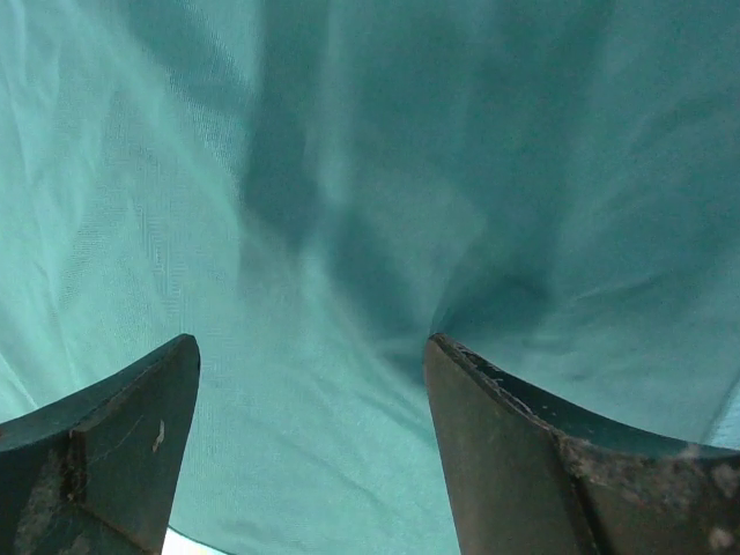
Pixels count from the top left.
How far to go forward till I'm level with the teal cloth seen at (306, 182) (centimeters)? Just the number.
3.6
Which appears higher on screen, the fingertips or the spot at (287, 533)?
the fingertips
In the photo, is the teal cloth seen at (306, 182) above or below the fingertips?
above
